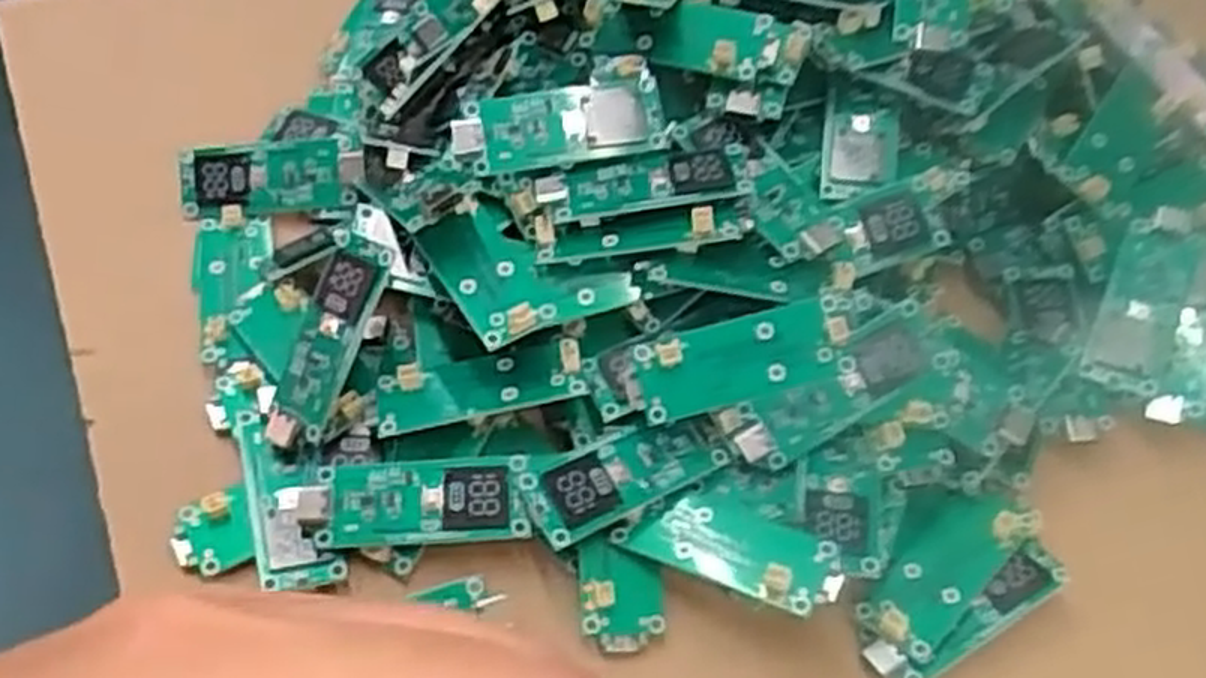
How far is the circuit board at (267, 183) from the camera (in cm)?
30.6
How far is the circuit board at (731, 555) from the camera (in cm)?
24.9
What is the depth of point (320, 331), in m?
0.262
